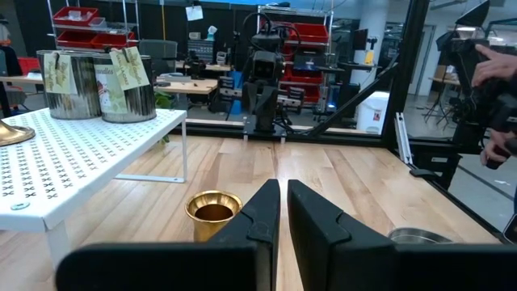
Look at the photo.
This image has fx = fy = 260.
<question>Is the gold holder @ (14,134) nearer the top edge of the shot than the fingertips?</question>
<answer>yes</answer>
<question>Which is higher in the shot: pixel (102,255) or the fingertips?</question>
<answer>the fingertips</answer>
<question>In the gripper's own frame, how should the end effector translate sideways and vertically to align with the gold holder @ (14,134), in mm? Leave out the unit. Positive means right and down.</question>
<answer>(-282, 28)</answer>
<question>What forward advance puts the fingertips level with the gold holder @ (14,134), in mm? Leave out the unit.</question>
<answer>176</answer>
